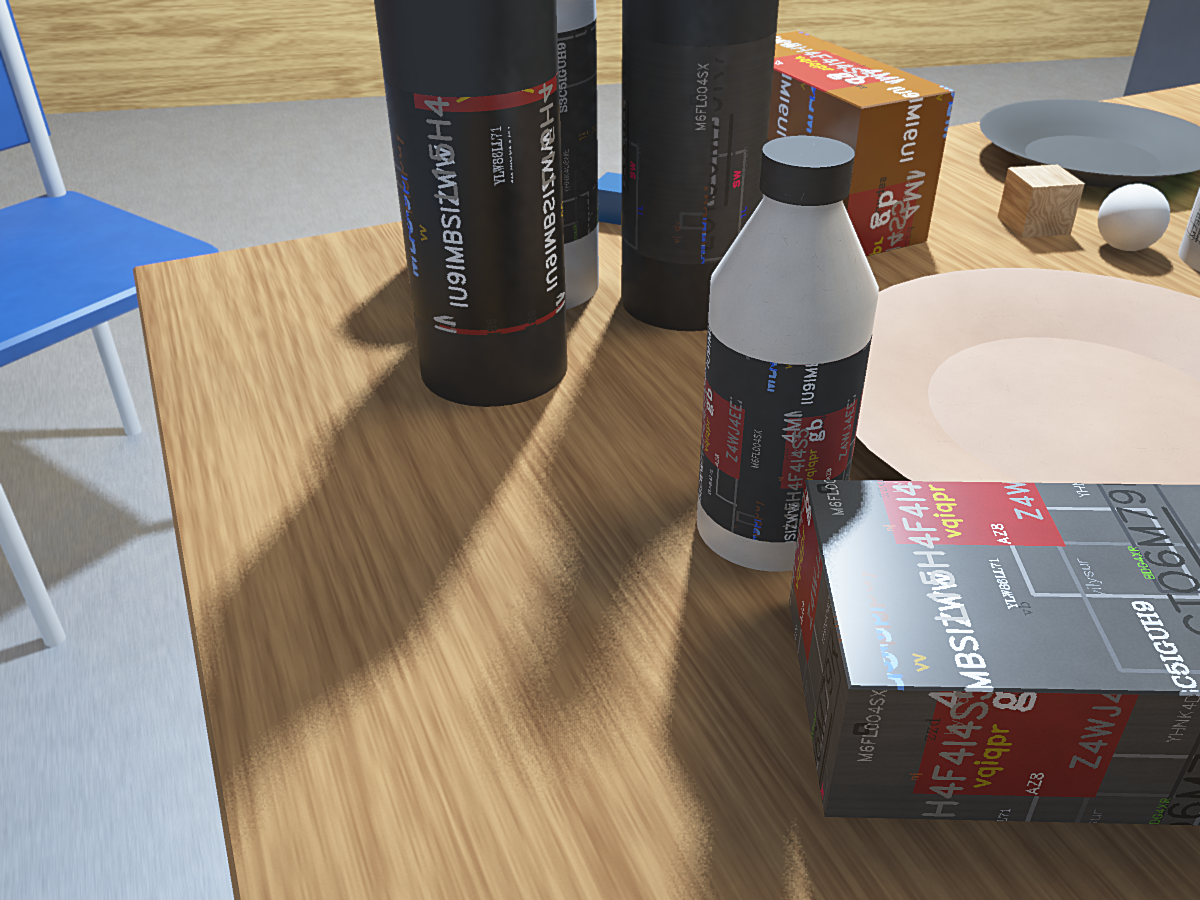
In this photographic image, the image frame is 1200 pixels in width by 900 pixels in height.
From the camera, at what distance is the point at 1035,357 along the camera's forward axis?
1.765 ft

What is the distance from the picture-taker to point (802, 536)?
0.369 meters

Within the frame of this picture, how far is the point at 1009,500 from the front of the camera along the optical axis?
354 mm

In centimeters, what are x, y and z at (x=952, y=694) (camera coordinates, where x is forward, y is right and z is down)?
(28.8, 9.7, 6.7)

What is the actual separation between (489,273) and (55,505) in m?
1.564

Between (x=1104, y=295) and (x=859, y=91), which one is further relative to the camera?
(x=859, y=91)

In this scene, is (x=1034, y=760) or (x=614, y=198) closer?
(x=1034, y=760)

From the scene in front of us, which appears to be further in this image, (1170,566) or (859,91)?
(859,91)

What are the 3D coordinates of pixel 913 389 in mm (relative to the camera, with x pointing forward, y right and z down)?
(509, 153, -29)

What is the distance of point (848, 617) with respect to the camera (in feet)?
1.014

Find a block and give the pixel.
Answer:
(1040, 201)

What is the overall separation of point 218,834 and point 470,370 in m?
0.975

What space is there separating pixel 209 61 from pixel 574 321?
3.363m

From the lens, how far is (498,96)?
16.83 inches

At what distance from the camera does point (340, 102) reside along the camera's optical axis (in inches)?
139.46

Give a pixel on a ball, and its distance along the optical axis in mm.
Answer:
(1133, 217), 624 mm

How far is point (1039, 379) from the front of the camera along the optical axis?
52.0 centimetres

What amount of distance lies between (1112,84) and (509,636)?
395.2 cm

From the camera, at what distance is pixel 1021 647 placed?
0.299 m
